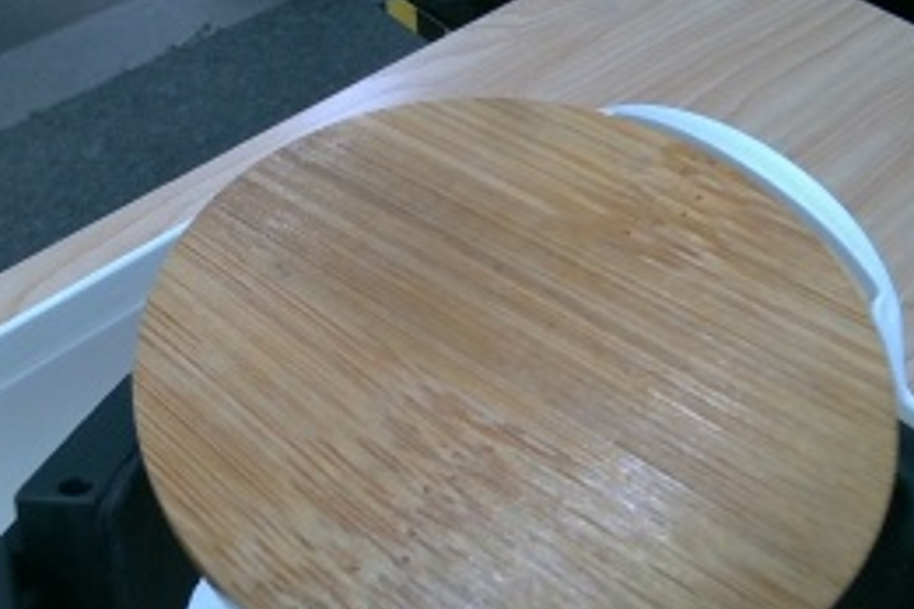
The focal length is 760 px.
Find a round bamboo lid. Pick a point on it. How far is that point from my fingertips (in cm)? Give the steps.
Where the fingertips would meet: pixel (450, 404), depth ≈ 11.4 cm
Round bamboo lid: pixel (509, 407), depth ≈ 6.9 cm
Forward = object depth - fingertip depth = 6.9 - 11.4 = -4.5 cm
Right of the fingertips ≈ 0.2 cm
Down from the fingertips ≈ -0.3 cm
Straight-line distance = √(forward² + right² + down²) = √((-4.5)² + 0.2² + (-0.3)²) = 4.5 cm
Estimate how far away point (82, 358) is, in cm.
19.0
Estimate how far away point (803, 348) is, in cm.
7.1
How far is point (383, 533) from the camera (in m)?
0.063
